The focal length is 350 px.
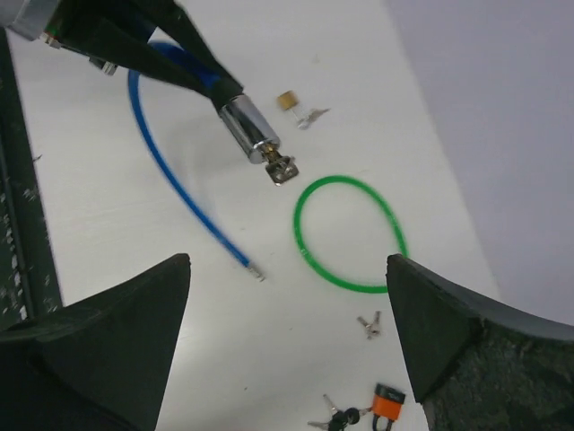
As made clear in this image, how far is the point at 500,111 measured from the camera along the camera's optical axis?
0.56m

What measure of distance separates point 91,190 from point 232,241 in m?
0.22

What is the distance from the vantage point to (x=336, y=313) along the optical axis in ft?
1.87

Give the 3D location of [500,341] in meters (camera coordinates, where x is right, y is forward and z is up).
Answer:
(0.042, 0.069, -0.024)

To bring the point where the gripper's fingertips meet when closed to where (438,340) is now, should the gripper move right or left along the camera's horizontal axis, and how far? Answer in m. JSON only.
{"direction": "right", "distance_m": 0.042}

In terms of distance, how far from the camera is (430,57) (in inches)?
26.33

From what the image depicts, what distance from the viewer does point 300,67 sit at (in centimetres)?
65.8

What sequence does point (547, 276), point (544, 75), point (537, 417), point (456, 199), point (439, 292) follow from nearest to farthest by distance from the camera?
point (537, 417)
point (439, 292)
point (544, 75)
point (547, 276)
point (456, 199)

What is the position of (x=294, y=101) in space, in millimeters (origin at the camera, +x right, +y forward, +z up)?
(8, 626, 211)

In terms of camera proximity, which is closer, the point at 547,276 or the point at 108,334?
the point at 108,334

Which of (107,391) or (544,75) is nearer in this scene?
(107,391)

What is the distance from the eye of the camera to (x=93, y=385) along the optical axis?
77mm

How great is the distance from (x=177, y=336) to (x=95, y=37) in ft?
0.53

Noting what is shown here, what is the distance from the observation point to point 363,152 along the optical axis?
652 millimetres

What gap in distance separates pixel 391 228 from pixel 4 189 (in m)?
0.60

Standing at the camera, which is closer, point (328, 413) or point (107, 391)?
point (107, 391)

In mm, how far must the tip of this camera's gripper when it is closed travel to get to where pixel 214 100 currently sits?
149

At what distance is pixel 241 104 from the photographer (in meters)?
0.23

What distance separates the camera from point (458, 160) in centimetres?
67.1

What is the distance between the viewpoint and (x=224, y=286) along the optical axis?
1.751 feet

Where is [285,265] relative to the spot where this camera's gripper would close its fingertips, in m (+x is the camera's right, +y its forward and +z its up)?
(-0.007, 0.416, -0.055)

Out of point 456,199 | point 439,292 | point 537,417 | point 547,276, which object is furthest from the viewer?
point 456,199

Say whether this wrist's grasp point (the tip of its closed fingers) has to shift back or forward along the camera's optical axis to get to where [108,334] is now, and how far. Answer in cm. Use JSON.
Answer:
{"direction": "back", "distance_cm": 6.6}

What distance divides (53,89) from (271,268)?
0.44 m

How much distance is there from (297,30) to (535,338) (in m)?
0.73

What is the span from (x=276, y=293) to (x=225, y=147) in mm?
252

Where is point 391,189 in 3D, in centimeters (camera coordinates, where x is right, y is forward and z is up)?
(18.7, 64.8, 5.5)
